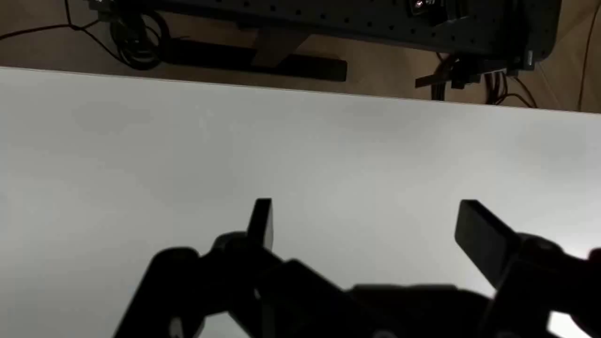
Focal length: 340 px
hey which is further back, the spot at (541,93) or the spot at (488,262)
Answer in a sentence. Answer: That would be the spot at (541,93).
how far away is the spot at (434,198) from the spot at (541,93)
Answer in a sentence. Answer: I'd say 51.7 inches.
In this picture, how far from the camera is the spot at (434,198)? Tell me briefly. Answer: About 20.7 inches.
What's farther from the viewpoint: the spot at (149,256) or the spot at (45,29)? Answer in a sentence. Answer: The spot at (45,29) is the more distant one.
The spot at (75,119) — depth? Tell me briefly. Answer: Around 15.4 inches.
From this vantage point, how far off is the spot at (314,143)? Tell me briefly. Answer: Roughly 18.3 inches.
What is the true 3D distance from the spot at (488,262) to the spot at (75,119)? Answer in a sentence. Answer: It's about 16.8 inches.
